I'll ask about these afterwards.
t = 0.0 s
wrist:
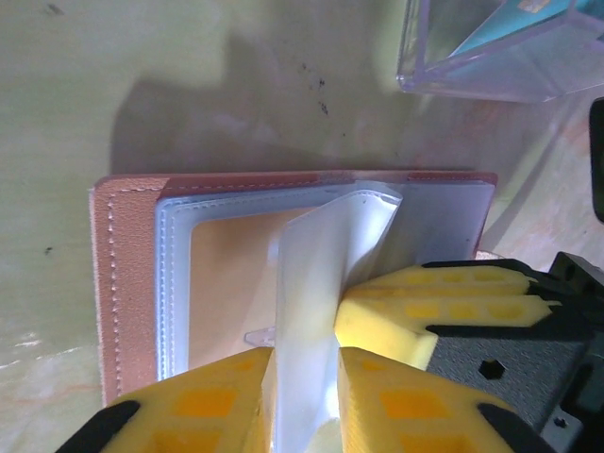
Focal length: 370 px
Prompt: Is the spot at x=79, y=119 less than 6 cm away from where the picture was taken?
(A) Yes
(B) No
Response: (B) No

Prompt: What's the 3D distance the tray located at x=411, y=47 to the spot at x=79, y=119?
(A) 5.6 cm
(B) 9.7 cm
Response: (B) 9.7 cm

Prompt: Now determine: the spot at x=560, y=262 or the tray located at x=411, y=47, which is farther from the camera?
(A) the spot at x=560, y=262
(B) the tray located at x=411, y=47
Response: (A) the spot at x=560, y=262

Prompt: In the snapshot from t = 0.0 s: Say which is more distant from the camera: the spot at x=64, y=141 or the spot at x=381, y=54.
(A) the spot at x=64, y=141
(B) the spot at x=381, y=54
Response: (B) the spot at x=381, y=54

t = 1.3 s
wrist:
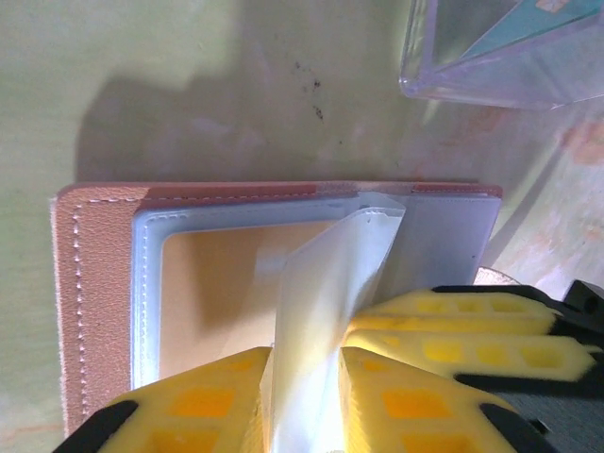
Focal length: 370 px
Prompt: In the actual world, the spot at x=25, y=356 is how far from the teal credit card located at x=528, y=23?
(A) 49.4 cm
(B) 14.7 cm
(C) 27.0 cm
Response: (B) 14.7 cm

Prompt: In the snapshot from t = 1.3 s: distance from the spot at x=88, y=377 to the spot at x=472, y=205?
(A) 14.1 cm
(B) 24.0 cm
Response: (A) 14.1 cm

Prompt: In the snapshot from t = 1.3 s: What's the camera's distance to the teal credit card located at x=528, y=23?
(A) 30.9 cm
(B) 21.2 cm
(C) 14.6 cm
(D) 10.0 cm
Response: (D) 10.0 cm

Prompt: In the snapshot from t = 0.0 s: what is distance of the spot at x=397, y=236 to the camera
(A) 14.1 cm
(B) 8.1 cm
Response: (A) 14.1 cm

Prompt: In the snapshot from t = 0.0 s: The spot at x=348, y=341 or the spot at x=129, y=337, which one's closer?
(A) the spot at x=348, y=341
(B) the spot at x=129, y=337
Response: (B) the spot at x=129, y=337

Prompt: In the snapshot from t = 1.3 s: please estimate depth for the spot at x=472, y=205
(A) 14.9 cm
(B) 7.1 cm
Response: (A) 14.9 cm

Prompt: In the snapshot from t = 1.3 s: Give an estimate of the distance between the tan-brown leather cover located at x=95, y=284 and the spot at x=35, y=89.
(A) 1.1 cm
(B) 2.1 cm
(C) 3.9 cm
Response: (C) 3.9 cm

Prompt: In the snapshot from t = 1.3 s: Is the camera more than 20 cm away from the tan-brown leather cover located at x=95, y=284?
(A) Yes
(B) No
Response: (B) No

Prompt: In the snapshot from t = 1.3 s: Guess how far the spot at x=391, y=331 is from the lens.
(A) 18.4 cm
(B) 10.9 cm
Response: (B) 10.9 cm

